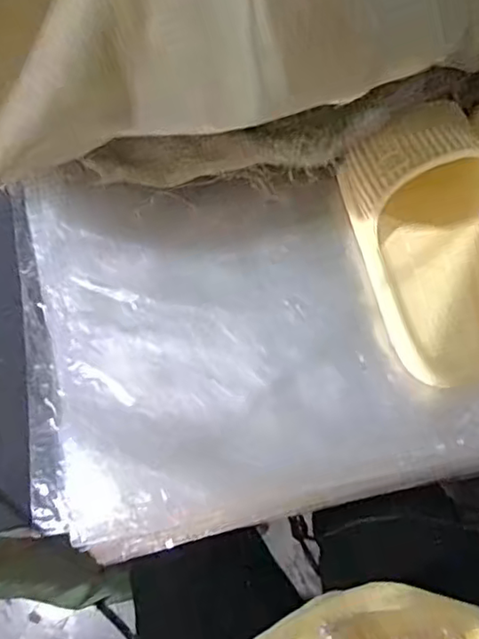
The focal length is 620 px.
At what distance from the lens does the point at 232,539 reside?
0.691 meters

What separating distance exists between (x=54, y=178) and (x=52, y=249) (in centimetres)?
6.3

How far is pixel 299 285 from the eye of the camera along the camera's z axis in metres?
0.491

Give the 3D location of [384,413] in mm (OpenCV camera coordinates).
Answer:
(108, 71, 458)

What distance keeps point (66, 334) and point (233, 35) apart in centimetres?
27.1

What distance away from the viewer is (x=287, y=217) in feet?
1.678

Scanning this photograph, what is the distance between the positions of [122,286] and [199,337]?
7.5 centimetres

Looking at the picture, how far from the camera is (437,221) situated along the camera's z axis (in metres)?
0.577

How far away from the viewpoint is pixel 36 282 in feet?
1.623

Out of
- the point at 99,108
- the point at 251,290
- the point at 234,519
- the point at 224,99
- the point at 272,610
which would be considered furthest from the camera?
the point at 272,610

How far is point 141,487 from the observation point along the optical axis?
429 millimetres

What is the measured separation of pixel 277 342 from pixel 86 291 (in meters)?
0.154

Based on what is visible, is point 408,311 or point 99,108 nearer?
point 99,108

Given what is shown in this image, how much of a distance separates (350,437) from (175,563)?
1.083 ft

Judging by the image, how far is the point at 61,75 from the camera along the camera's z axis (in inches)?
12.80

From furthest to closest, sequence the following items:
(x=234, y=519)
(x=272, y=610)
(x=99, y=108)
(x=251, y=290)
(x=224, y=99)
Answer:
1. (x=272, y=610)
2. (x=251, y=290)
3. (x=234, y=519)
4. (x=99, y=108)
5. (x=224, y=99)

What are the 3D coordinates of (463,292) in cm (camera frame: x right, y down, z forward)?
(16.9, -2.0, 46.3)

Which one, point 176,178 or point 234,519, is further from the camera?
point 176,178

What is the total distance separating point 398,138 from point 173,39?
23.3 cm

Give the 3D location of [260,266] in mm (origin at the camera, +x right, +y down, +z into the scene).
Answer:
(17, -42, 500)

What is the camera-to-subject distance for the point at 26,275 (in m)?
0.495

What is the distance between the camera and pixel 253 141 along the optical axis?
463mm

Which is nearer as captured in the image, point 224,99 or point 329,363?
point 224,99
